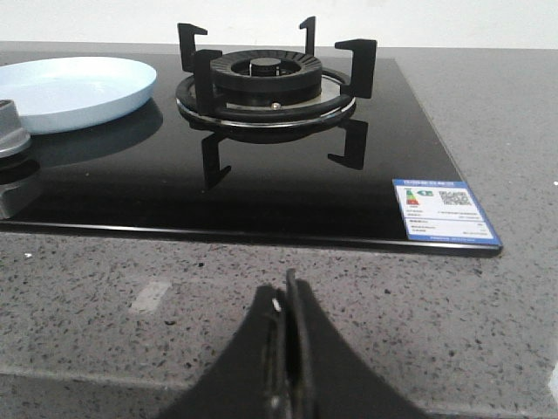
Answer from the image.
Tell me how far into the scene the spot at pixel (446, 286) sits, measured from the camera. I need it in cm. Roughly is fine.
20 cm from the camera.
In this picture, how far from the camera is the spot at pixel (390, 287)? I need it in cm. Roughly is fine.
Close to 20 cm.
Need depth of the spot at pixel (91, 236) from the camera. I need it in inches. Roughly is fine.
It's about 9 in away.
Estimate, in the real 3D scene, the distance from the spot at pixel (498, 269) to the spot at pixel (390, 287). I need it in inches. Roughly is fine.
It comes to 2 in.
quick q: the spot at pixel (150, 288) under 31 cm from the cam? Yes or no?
Yes
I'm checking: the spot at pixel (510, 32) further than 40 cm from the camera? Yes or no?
Yes
